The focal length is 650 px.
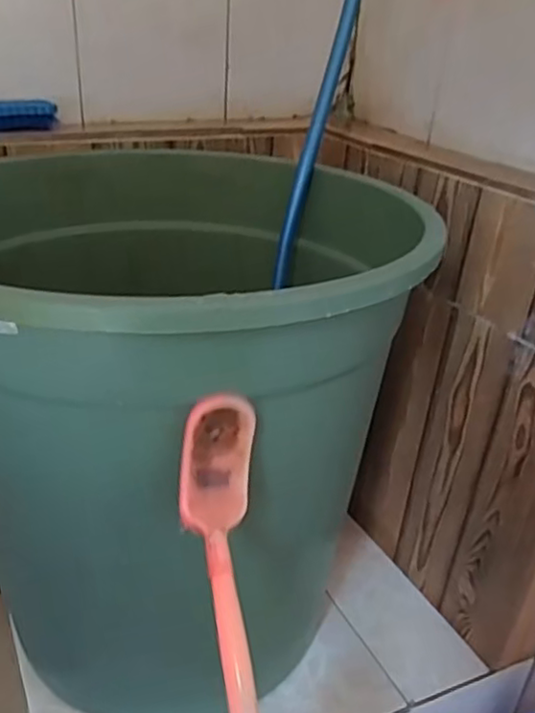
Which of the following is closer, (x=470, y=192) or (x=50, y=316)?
(x=50, y=316)

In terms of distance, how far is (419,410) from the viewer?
2.695ft

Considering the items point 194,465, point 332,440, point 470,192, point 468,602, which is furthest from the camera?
point 468,602

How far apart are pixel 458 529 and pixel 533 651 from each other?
179 millimetres

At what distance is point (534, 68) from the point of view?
722 millimetres

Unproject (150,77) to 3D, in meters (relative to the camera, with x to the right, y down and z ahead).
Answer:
(-0.150, -0.349, 0.857)

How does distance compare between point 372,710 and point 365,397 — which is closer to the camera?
point 365,397

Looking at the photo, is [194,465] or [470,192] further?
[470,192]

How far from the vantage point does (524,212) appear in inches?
25.29

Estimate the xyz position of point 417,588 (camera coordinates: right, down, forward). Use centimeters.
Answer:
(20.4, 31.8, 86.6)

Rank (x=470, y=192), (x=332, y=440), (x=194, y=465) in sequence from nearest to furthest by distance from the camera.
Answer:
(x=194, y=465) < (x=332, y=440) < (x=470, y=192)

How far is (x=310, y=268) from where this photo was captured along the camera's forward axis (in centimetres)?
77.4

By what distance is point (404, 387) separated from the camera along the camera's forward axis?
0.84 m

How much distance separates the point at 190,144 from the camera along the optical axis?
2.757ft

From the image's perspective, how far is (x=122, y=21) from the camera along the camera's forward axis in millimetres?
814

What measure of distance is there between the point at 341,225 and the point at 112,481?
380mm

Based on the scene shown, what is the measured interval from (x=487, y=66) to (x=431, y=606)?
2.150ft

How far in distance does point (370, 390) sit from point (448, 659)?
388 millimetres

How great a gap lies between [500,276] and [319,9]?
47.3 centimetres

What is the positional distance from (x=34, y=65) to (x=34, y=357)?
480 millimetres

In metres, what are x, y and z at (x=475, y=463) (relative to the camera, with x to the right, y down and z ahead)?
(0.236, 0.124, 0.742)

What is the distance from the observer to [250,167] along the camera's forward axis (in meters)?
0.86

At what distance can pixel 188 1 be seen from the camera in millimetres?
846
